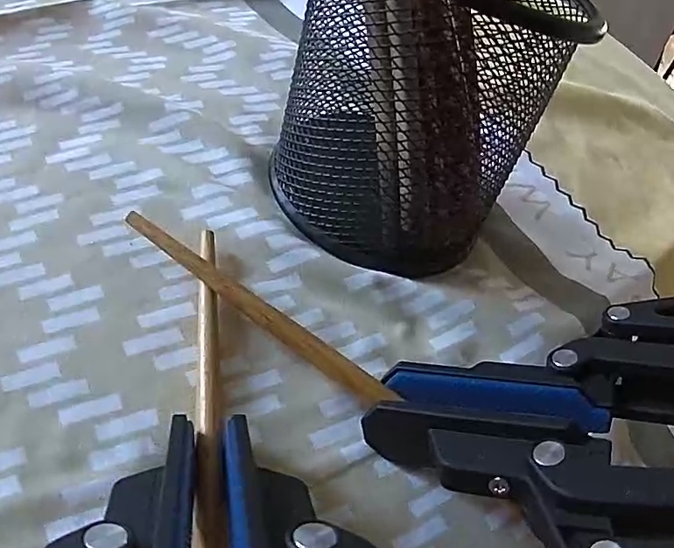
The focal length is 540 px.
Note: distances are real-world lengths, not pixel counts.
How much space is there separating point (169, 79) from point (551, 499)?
0.679 feet

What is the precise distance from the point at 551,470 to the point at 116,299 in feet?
0.39

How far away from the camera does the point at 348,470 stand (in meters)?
0.13

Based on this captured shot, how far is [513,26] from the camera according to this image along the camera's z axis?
110 millimetres

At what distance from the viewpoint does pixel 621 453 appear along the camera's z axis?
0.512 feet

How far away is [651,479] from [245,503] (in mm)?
79

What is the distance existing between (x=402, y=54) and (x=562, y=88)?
23.8cm

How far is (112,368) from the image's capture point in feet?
0.42

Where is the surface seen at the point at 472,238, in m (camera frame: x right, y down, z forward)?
(0.048, -0.012, 0.184)

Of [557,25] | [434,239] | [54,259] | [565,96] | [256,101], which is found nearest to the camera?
[557,25]

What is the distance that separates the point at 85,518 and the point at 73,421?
0.082 feet

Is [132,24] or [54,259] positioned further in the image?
[132,24]

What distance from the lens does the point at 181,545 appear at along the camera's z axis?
0.07 meters

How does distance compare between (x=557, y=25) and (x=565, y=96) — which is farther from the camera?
(x=565, y=96)

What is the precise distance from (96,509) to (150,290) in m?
0.06

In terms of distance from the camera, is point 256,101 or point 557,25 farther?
point 256,101

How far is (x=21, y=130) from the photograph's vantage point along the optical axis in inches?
6.71

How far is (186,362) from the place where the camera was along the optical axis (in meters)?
0.14

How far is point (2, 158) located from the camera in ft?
0.53

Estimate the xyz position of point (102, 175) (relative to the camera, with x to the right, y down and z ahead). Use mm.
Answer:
(-78, -34, 167)

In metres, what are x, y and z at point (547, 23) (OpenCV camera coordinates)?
(0.051, -0.056, 0.107)

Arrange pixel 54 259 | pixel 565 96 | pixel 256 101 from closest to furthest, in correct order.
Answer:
1. pixel 54 259
2. pixel 256 101
3. pixel 565 96

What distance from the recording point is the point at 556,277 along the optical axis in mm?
197
